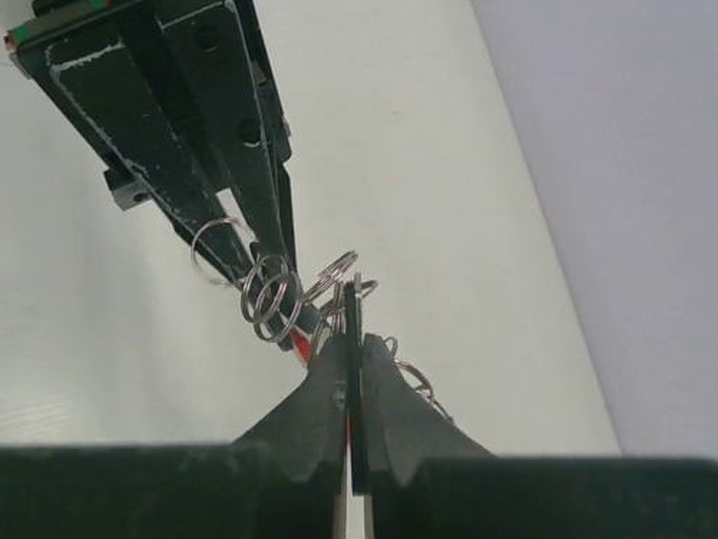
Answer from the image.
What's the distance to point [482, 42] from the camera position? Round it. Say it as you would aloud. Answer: eighty-eight centimetres
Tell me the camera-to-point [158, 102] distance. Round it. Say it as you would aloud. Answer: seventeen centimetres
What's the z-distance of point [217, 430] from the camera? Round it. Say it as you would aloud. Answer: forty-eight centimetres
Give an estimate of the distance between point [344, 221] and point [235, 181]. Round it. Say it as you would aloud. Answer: forty-four centimetres
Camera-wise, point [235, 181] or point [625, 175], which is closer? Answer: point [235, 181]
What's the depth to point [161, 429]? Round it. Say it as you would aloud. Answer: forty-six centimetres
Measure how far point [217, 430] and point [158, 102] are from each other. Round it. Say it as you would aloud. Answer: thirty-seven centimetres
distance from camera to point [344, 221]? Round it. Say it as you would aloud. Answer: sixty-three centimetres
